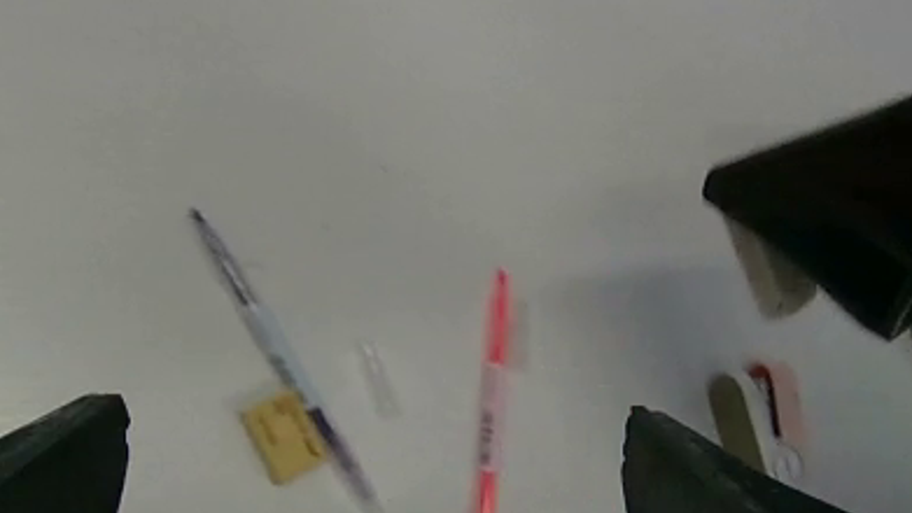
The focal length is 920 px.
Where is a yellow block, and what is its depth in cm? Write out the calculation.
Pixel: (278, 427)
Edge pixels: (266, 399), (302, 474)
Span in pixels = sqrt((302 - 266)^2 + (474 - 399)^2) = 83 px
Real span ≈ 3.3 cm
Distance from the camera = focal length * real span / span in pixels = 920 * 3.3 / 83 = 36.6 cm
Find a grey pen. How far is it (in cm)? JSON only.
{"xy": [257, 318], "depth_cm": 36.8}
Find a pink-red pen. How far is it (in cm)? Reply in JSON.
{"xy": [495, 336], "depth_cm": 41.6}
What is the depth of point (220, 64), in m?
0.387
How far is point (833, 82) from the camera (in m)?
0.552
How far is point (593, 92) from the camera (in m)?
0.470
